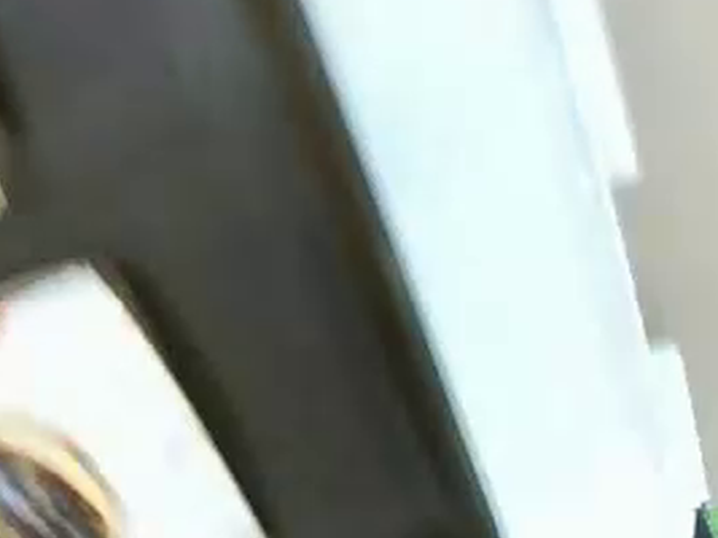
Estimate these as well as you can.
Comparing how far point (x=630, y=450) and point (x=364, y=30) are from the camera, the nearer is point (x=364, y=30).
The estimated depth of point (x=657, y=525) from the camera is 53.9 centimetres.
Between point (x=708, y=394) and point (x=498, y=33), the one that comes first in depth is point (x=498, y=33).
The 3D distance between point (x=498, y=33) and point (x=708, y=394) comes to 23.3 centimetres.
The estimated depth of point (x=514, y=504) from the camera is 53.5 centimetres.
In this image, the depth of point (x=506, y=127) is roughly 45.2 centimetres.
